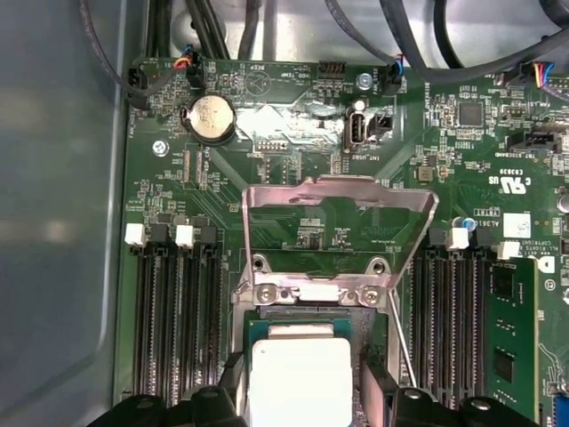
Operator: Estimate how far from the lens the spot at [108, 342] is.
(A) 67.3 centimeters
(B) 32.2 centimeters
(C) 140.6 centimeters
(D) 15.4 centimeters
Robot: (D) 15.4 centimeters
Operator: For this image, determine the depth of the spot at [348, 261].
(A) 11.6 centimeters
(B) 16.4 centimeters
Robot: (B) 16.4 centimeters
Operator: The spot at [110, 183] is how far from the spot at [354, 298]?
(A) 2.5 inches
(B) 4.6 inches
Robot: (B) 4.6 inches
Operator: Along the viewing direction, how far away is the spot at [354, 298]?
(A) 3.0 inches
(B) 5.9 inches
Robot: (B) 5.9 inches
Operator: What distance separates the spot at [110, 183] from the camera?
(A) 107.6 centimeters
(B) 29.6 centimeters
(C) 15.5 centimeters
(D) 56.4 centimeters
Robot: (C) 15.5 centimeters
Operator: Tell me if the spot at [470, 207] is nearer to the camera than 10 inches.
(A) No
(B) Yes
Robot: (B) Yes
